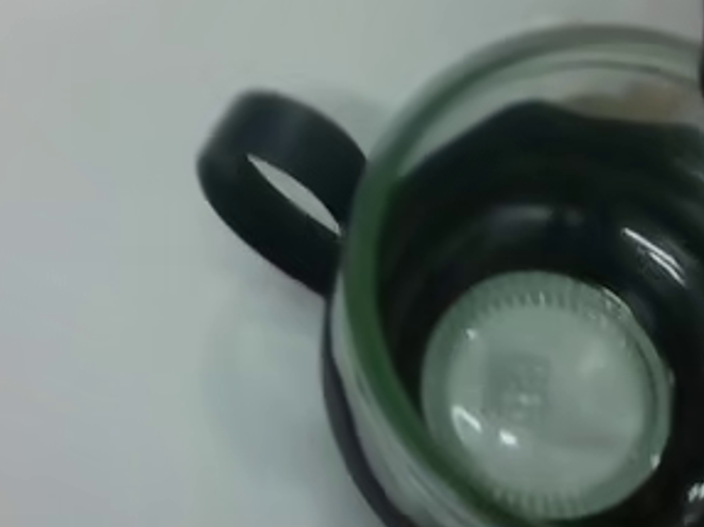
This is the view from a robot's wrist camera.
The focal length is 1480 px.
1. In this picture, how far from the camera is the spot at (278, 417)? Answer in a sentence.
The spot at (278, 417) has a depth from the camera of 22.3 centimeters.
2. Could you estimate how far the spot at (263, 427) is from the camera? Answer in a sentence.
From the lens, the spot at (263, 427) is about 22.2 centimeters away.
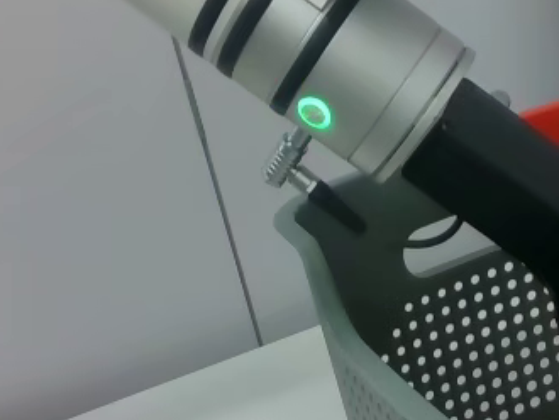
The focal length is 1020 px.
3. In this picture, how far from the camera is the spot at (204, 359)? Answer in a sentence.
The spot at (204, 359) has a depth from the camera of 81.5 centimeters.
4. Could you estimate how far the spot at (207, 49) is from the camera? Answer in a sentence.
From the lens, the spot at (207, 49) is about 36.8 centimeters away.
